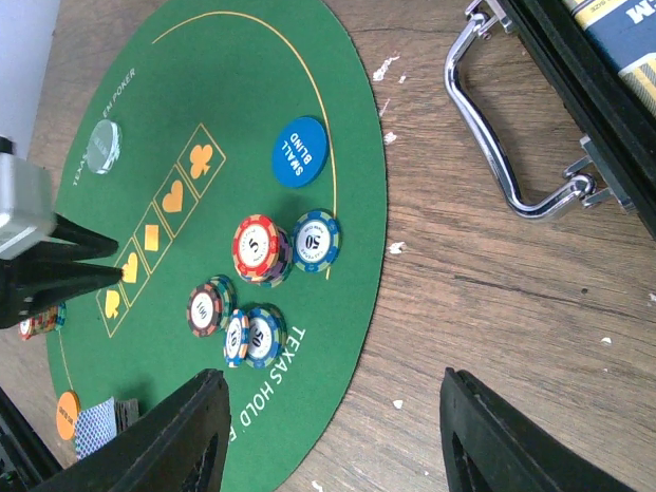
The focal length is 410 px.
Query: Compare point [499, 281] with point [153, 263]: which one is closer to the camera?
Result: Going with point [499, 281].
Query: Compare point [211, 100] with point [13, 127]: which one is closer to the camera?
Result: Going with point [211, 100].
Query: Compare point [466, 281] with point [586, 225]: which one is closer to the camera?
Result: Going with point [586, 225].
